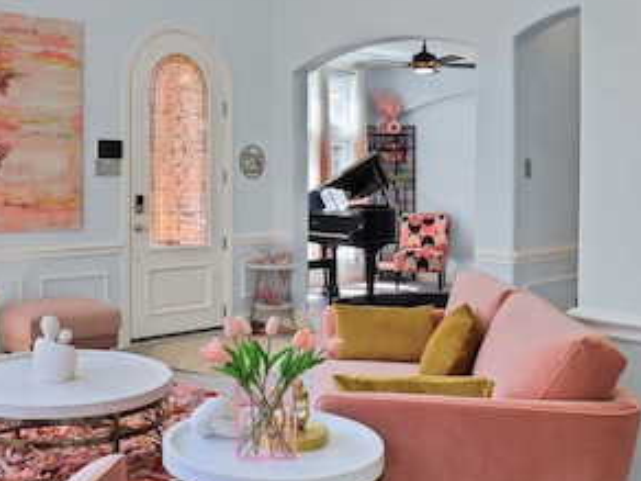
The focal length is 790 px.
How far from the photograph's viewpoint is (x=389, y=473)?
251 centimetres

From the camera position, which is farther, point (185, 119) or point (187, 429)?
point (185, 119)

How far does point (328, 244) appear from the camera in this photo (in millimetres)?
8549

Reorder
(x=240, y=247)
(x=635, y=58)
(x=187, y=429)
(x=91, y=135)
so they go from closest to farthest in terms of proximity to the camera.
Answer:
(x=187, y=429), (x=635, y=58), (x=91, y=135), (x=240, y=247)

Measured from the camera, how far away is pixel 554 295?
598 centimetres

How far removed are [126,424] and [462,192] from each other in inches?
293

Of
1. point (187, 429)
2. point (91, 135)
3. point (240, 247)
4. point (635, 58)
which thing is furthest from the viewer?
point (240, 247)

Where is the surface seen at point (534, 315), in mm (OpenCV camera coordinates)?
(777, 270, 3134)

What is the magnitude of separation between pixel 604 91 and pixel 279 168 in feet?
13.0

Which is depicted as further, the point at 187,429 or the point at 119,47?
the point at 119,47

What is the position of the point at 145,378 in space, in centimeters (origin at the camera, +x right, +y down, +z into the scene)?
(-76, 60, 342)

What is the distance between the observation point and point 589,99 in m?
3.29

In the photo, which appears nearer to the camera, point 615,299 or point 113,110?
point 615,299

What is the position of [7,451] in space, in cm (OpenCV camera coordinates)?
(-150, 101, 368)

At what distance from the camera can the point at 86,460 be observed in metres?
3.70

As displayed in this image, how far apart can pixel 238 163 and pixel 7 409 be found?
4005 mm

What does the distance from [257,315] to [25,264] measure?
2.18 meters

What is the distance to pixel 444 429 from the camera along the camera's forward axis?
8.14ft

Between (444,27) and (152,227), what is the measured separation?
2654mm

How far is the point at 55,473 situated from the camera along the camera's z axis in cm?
345

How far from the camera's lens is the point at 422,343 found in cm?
397

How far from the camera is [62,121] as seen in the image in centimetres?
547

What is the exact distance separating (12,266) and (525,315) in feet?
11.7
